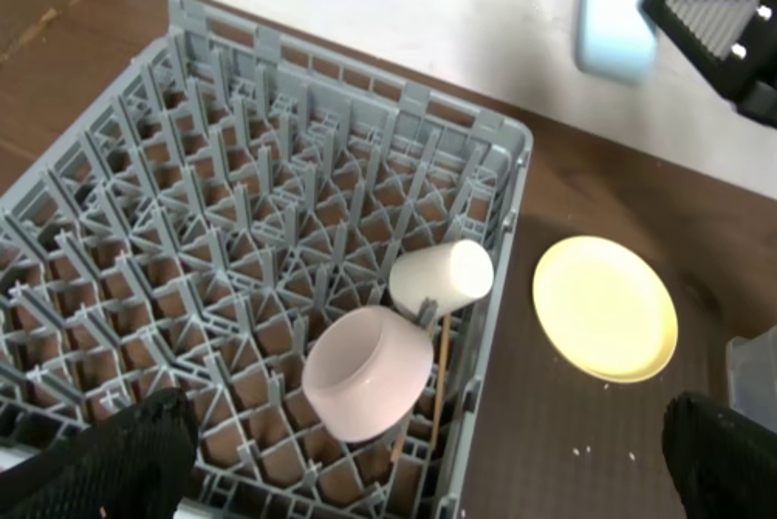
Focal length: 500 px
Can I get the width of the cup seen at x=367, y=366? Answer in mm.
Somewhere near 108 millimeters.
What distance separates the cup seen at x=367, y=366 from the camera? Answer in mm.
The cup seen at x=367, y=366 sits about 396 millimeters away.
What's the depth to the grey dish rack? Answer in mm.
Estimated at 551 millimeters.
